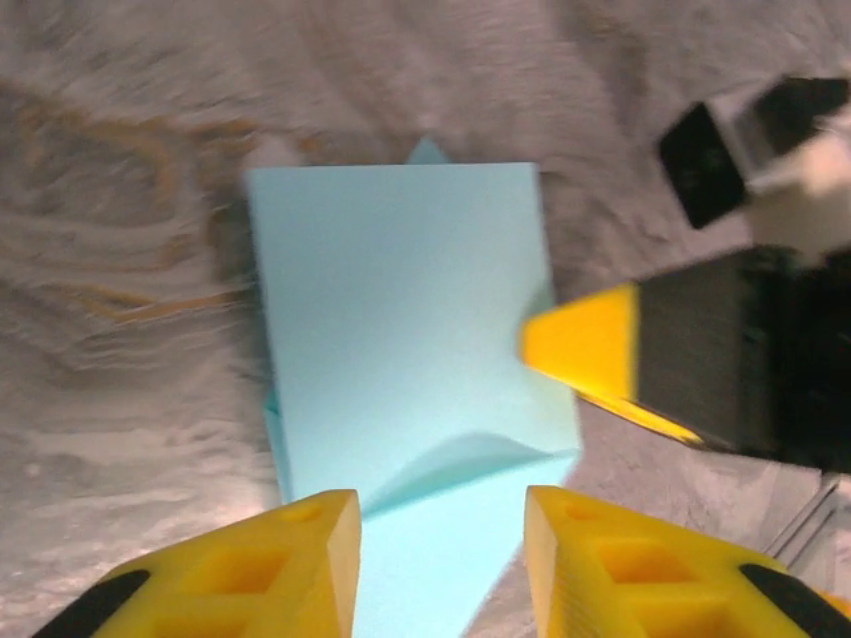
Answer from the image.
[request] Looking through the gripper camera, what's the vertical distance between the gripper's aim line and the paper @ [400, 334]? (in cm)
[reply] 0.3 cm up
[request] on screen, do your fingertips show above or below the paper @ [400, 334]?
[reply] Below
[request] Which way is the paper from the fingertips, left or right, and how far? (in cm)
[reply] 1.1 cm to the left
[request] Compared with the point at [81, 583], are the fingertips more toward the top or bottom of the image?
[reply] Top
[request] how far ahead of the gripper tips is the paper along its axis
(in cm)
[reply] Around 6.6 cm
